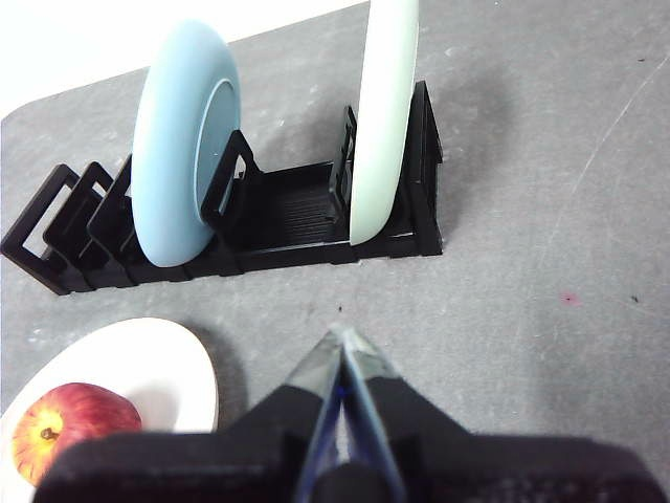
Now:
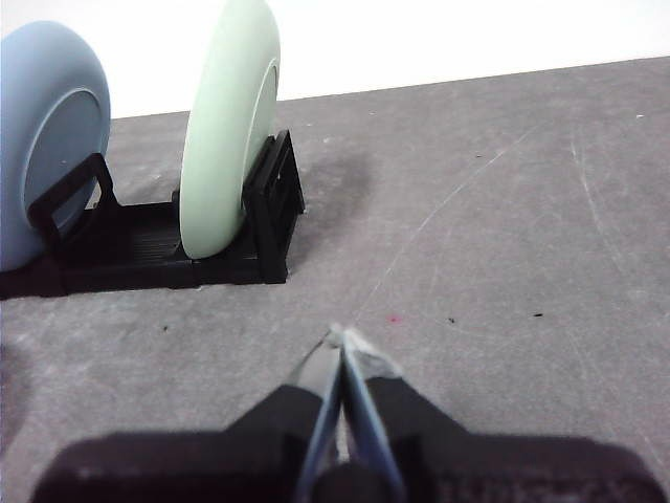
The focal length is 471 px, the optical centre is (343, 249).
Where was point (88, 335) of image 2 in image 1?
[275, 317]
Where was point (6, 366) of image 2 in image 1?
[216, 349]
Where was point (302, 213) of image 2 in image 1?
[441, 162]
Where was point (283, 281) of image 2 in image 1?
[439, 253]
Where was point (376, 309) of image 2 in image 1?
[547, 286]
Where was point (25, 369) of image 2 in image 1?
[233, 352]
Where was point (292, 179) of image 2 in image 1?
[433, 137]
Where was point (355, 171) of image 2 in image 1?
[491, 96]
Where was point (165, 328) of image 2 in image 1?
[340, 309]
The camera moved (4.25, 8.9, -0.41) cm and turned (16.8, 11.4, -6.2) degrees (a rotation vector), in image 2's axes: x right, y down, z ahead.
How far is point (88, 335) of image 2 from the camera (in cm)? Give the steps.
Same point in image 1: (275, 317)
Lens distortion: small
With the camera's turn undone = (275, 317) rotated by (-16.8, -11.4, 6.2) degrees = (147, 462)
Shift in y = 462 - 335 = 127 px
Pixels from centre = 462 - 249 = 213 px
Depth = (focal length * move down - pixels from centre * move ahead) / shift = (471 * 8.9 - 213 * (-0.41)) / 127 = (4191.9 - (-87.33)) / 127 = 4279.23 / 127 = 33.7 cm
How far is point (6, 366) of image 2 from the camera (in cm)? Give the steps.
Same point in image 1: (216, 349)
Lens distortion: small
With the camera's turn undone = (216, 349) rotated by (-16.8, -11.4, 6.2) degrees = (64, 501)
Shift in y = 501 - 366 = 135 px
Pixels from centre = 501 - 249 = 252 px
Depth = (focal length * move down - pixels from centre * move ahead) / shift = (471 * 8.9 - 252 * (-0.41)) / 135 = (4191.9 - (-103.32)) / 135 = 4295.22 / 135 = 31.8 cm
